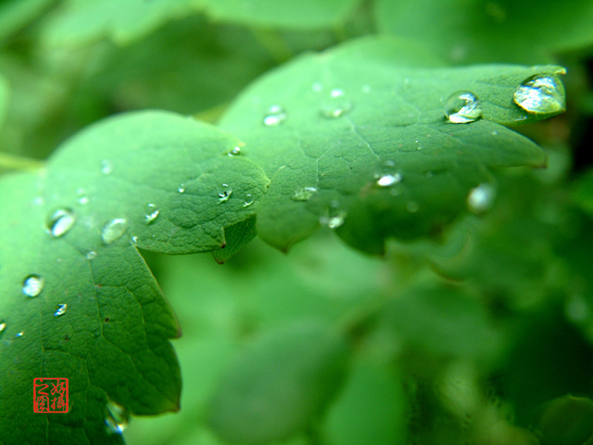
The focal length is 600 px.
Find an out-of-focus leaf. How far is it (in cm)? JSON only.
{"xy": [279, 383], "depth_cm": 8.3}
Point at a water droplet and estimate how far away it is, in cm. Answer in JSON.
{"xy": [539, 95], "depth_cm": 4.8}
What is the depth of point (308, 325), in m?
0.09
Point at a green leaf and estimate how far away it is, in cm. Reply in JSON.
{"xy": [375, 139], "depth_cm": 5.0}
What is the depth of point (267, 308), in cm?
11.8
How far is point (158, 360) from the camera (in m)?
0.05
